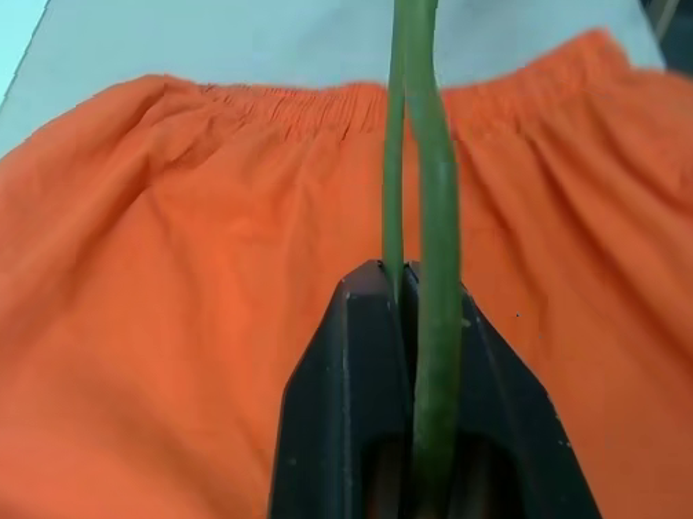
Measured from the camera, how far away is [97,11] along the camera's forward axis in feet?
1.24

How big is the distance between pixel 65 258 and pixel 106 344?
0.05 meters

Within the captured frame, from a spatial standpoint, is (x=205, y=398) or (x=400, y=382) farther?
(x=205, y=398)

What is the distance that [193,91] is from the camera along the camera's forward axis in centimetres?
28.6

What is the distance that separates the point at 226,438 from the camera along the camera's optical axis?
0.21 meters

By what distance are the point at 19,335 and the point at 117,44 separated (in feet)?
0.69

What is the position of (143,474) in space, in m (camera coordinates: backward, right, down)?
(-0.202, -0.075, 0.080)

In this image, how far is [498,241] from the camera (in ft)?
0.73

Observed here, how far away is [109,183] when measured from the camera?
0.26 m

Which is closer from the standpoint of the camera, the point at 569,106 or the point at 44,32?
the point at 569,106

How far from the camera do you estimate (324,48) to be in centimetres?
32.1

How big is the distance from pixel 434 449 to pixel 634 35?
30.7cm

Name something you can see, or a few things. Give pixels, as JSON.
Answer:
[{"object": "wire", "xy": [430, 197]}]

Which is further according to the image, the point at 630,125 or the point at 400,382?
the point at 630,125

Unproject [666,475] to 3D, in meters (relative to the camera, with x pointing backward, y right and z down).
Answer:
(-0.179, 0.105, 0.071)

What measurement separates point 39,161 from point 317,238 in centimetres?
14.6

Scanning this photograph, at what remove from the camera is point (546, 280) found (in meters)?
0.21

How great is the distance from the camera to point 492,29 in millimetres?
310
